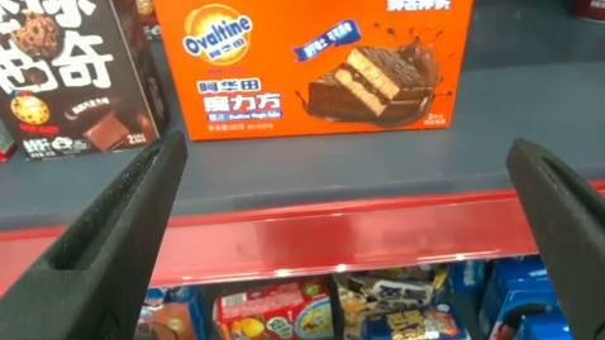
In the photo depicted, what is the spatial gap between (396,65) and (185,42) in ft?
0.408

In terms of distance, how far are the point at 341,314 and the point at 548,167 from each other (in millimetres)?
500

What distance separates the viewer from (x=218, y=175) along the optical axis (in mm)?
256

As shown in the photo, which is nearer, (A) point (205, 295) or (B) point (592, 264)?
(B) point (592, 264)

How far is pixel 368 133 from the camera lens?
0.918 feet

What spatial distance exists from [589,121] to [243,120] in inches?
9.24

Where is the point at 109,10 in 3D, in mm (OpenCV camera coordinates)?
(-103, -86, 225)

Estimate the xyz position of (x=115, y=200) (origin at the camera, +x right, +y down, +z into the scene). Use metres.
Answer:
(-0.042, 0.007, 0.095)

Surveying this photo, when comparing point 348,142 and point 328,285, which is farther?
point 328,285

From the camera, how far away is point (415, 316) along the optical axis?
0.450 meters

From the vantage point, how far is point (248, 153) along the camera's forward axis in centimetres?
27.1

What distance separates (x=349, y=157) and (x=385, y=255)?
65mm

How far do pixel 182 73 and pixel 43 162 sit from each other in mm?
120

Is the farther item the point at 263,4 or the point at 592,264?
the point at 263,4

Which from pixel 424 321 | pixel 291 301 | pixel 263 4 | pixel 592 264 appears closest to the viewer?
pixel 592 264

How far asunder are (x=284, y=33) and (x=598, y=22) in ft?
1.177

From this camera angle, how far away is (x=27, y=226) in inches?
9.76

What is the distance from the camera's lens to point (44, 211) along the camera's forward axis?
0.809 feet

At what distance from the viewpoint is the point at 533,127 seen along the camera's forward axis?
27.6 centimetres

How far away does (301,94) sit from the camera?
26.1 cm

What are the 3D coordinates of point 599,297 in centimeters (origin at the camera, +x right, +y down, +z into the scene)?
(6.1, 2.6, 8.2)

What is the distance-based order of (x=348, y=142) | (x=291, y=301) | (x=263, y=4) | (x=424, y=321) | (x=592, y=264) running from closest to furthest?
1. (x=592, y=264)
2. (x=263, y=4)
3. (x=348, y=142)
4. (x=424, y=321)
5. (x=291, y=301)

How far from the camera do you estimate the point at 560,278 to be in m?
0.096
